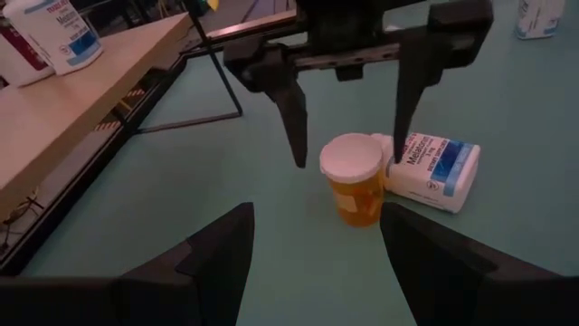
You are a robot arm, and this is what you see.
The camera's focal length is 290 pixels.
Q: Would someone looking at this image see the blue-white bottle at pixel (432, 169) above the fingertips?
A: Yes
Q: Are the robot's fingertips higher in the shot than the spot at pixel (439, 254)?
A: Yes
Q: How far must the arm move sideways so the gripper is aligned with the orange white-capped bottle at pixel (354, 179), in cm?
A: right 3.1
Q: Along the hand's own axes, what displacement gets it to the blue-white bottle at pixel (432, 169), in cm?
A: right 9.3 / down 2.0 / forward 10.4
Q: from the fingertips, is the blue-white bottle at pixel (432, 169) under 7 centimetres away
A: No
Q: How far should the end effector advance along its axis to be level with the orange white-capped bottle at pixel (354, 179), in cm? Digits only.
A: 8.6
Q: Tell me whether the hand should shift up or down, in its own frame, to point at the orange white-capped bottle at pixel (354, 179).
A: down
